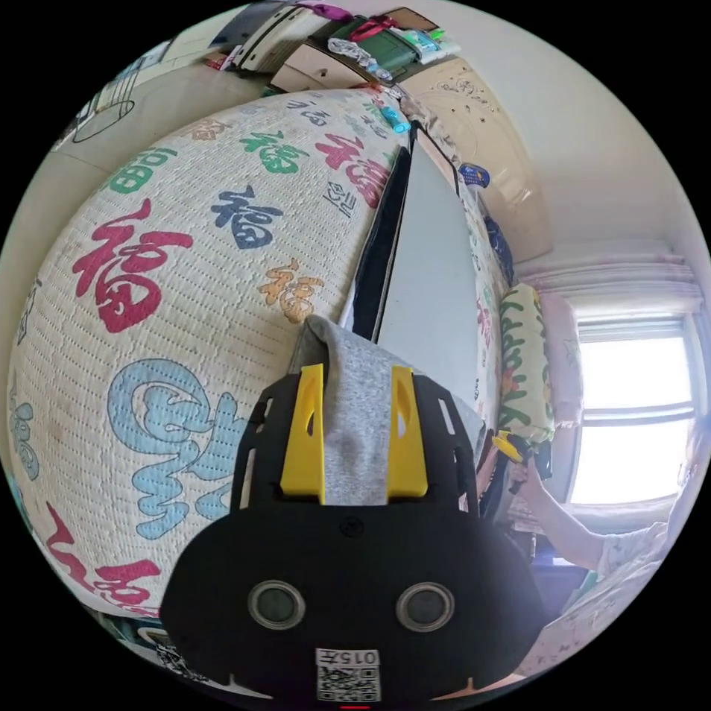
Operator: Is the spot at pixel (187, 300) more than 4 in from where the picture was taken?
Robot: Yes.
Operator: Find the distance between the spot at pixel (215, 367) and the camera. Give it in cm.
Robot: 21.4 cm.
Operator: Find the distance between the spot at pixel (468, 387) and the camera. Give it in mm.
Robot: 699 mm.
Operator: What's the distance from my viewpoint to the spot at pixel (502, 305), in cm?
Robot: 146.3 cm.
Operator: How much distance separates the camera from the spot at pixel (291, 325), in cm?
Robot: 27.9 cm.
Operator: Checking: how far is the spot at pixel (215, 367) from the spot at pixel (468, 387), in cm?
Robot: 76.5 cm.
